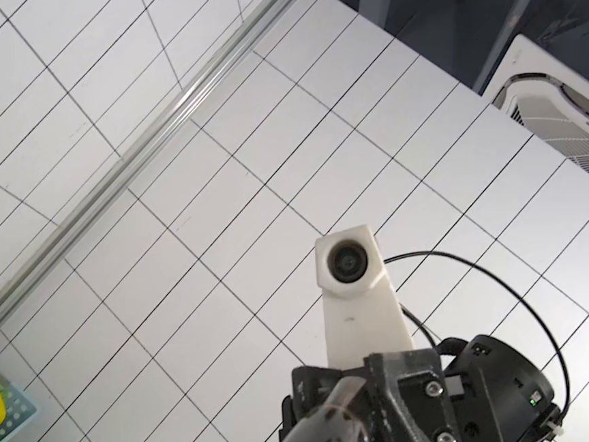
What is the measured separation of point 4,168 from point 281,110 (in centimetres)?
45.9

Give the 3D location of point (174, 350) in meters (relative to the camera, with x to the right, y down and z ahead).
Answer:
(-0.198, 0.201, 0.718)

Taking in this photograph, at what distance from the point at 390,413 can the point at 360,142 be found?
2.200 ft

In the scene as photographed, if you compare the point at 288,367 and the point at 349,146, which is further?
the point at 349,146

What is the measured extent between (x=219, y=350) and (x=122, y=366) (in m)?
0.17

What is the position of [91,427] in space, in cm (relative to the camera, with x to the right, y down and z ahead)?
(-33.3, 31.8, 68.1)

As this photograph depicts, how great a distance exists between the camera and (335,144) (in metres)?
0.82

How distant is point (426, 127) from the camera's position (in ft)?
2.71

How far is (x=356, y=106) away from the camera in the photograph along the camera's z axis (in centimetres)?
84.5

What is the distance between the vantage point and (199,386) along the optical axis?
698mm

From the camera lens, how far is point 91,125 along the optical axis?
72.0 cm

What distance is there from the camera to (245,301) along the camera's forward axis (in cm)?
74.1

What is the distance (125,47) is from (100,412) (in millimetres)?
535

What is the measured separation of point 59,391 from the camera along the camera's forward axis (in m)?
0.70

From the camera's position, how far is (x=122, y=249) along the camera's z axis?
0.78 metres

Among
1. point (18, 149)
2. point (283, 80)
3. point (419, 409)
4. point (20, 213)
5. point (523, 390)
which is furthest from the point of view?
point (283, 80)

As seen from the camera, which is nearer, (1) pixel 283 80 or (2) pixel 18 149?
(2) pixel 18 149

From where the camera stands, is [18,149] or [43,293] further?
[43,293]

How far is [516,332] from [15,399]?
2.478 feet

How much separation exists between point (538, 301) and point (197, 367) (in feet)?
1.72

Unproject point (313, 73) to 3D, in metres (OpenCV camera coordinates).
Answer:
(0.027, -0.235, 0.870)

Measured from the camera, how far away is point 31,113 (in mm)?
617

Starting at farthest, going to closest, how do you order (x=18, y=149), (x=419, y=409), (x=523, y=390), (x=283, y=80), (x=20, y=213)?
(x=283, y=80) → (x=20, y=213) → (x=18, y=149) → (x=523, y=390) → (x=419, y=409)
